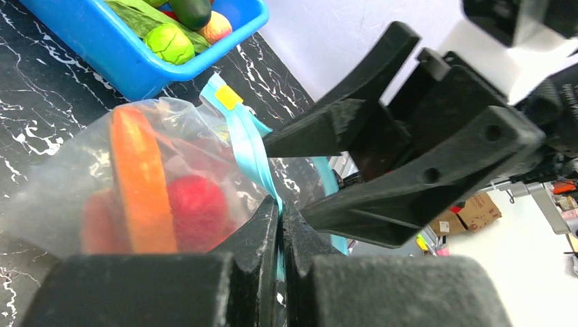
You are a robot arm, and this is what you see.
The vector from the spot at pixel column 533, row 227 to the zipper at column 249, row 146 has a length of 310.4 cm.
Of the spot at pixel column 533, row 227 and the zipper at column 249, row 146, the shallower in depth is the zipper at column 249, row 146.
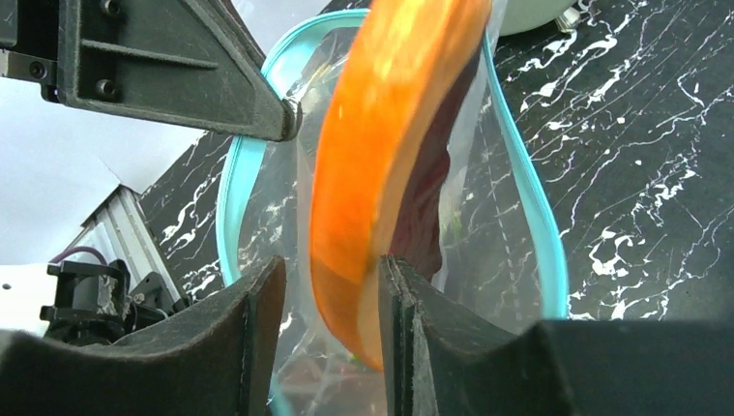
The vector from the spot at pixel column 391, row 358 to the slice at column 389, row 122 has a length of 6.4 cm.
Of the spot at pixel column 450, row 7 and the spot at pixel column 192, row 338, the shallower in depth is the spot at pixel column 192, row 338.
